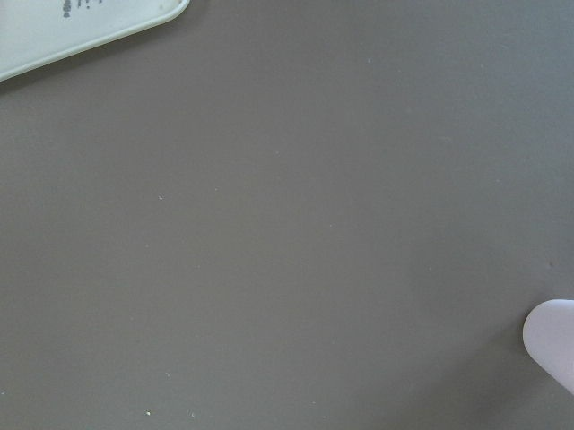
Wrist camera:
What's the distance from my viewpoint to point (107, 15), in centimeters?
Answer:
I'd estimate 34.7 centimeters.
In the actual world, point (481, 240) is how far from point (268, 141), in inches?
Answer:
Roughly 7.7 inches.
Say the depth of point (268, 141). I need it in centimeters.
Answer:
It's about 34.9 centimeters away.
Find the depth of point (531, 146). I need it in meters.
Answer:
It's roughly 0.346 meters from the lens.
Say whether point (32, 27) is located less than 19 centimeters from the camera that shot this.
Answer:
no
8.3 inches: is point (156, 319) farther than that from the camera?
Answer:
yes
